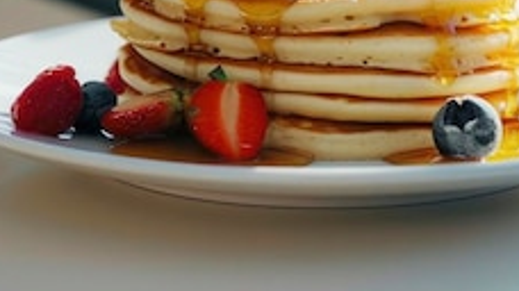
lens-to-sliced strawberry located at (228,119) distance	1005 mm
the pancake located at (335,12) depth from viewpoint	1009 mm
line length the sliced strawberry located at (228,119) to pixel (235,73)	27 mm
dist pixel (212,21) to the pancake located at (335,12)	45 mm
